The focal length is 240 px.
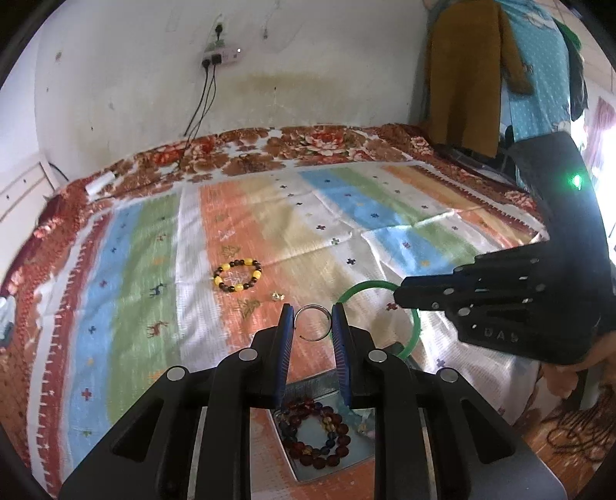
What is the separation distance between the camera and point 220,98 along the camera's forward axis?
2.631ft

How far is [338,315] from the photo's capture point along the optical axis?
0.364ft

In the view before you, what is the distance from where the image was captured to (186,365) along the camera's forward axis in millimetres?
236

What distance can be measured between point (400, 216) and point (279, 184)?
348 mm

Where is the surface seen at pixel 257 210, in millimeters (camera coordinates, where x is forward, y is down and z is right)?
(538, -103, -127)

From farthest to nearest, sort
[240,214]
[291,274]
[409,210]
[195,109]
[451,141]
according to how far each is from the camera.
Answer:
[451,141] > [195,109] > [409,210] > [240,214] > [291,274]

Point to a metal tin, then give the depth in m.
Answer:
(358,450), 0.171 m

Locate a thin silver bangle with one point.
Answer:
(312, 322)

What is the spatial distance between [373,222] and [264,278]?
0.278m

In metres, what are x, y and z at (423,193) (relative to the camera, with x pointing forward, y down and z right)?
(0.691, -0.196, 0.362)

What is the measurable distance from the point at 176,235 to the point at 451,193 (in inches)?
33.97

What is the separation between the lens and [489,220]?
0.581m

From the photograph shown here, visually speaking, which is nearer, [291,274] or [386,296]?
[386,296]

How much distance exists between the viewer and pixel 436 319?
30.4 cm

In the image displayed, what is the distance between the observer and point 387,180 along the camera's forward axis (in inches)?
29.76

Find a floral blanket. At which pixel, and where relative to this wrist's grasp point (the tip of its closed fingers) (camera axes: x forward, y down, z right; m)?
[308,146], offset (0.794, -0.487, -0.014)

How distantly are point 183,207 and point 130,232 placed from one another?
156 mm

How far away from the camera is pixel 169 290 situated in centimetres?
33.0

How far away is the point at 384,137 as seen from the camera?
1073mm

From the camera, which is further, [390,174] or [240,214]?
[390,174]
